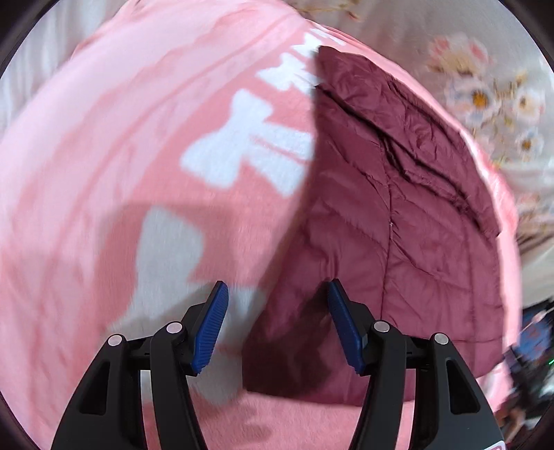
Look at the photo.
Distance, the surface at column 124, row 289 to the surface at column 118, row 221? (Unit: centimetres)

4.4 centimetres.

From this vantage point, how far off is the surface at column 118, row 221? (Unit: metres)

0.109 metres.

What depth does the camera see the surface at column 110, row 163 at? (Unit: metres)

0.117 metres.

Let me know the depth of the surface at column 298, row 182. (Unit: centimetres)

16.2 centimetres.

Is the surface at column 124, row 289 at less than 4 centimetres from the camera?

No.

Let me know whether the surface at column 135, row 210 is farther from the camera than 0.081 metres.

Yes.

